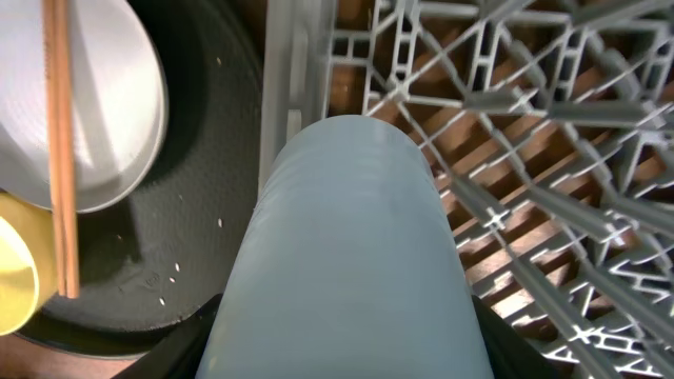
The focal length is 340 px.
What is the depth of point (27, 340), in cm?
31.8
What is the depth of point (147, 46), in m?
0.25
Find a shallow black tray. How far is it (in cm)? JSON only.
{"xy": [158, 232], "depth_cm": 28.5}
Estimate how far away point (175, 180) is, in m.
0.27
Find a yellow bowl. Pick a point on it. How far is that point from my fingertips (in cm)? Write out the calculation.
Where the fingertips would meet: pixel (333, 314), depth: about 9.5 cm
Yellow bowl: pixel (26, 232), depth: about 25.8 cm
Forward = object depth - fingertip depth = 25.8 - 9.5 = 16.3 cm
Right of the fingertips: about -23.4 cm
Down from the fingertips: about -0.2 cm
Total distance = sqrt(forward^2 + right^2 + down^2) = sqrt(16.3^2 + (-23.4)^2 + (-0.2)^2) = 28.5 cm
